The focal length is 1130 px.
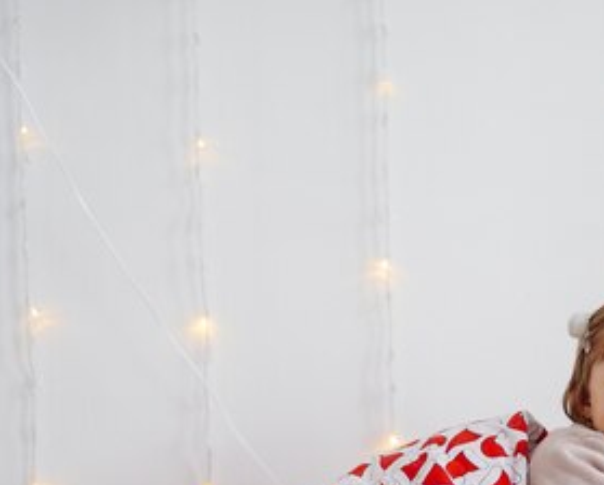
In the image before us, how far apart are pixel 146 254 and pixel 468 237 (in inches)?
26.4

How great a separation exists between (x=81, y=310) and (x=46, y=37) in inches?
22.4

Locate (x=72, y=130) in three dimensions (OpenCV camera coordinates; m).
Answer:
(-0.48, -0.23, 2.38)

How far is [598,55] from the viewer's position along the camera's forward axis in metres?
2.38

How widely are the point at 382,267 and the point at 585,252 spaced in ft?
1.38

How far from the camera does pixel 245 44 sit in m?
2.38

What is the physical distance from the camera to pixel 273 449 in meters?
2.36

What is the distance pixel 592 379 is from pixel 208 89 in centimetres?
112

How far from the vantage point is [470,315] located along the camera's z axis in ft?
7.76

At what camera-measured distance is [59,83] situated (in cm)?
238

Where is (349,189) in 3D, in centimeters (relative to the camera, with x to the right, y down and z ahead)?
(10, -11, 237)

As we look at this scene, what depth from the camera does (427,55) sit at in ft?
7.80

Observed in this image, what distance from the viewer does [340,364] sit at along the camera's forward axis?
2.36 m

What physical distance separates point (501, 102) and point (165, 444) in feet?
3.26

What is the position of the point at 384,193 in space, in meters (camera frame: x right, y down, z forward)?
(0.17, -0.10, 2.37)

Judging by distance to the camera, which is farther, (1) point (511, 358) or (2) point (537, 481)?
(1) point (511, 358)

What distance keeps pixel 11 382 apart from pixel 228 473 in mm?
498

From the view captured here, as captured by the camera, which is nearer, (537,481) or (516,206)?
(537,481)

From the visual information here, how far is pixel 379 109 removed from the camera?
238 centimetres

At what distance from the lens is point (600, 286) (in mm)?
2356

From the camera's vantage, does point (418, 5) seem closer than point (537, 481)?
No
